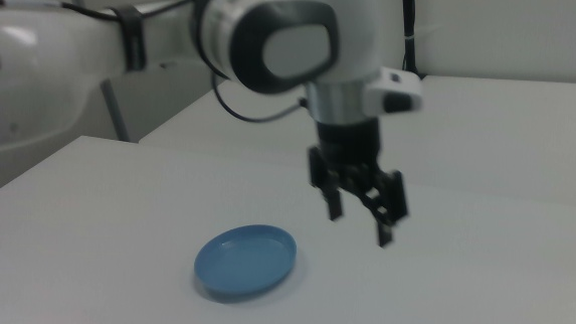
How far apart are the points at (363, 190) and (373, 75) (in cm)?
14.0
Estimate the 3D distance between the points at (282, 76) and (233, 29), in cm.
6.2
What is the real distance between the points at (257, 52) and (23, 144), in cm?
21.7
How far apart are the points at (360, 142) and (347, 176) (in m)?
0.06
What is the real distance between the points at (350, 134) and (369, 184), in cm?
7.0
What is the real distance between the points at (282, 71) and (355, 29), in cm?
9.2
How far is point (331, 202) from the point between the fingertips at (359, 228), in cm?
5.1
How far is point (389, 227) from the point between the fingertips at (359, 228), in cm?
6.1
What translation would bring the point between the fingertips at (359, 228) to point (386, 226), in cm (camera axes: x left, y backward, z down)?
-2.9, 5.8, -0.5
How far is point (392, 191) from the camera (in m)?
0.70
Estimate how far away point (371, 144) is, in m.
0.69
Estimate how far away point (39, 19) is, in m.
0.50
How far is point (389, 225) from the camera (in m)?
0.74
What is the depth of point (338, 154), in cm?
69.3
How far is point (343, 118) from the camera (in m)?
0.66
